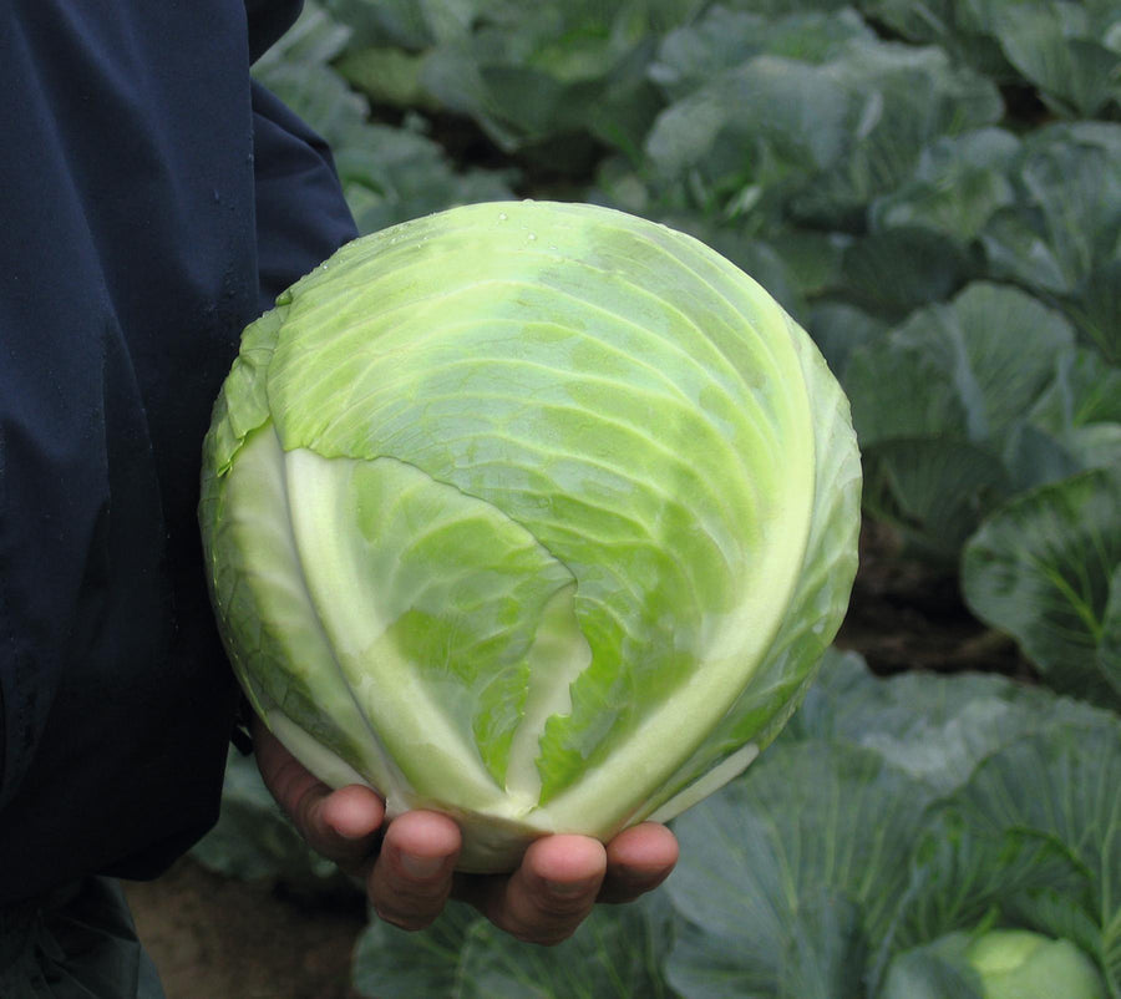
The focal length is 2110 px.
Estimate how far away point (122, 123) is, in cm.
64.5
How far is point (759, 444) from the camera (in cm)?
65.4
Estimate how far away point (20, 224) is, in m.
0.608
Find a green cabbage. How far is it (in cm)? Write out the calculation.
Pixel: (528, 521)
Opposite edges: (199, 511), (857, 521)
Span in the image = √((857 − 199)² + (521 − 511)²) = 658 px
Real span ≈ 20.0 cm
Distance from the camera = focal length × real span ÷ span in the image = 2110 × 20.0 ÷ 658 = 64.1 cm
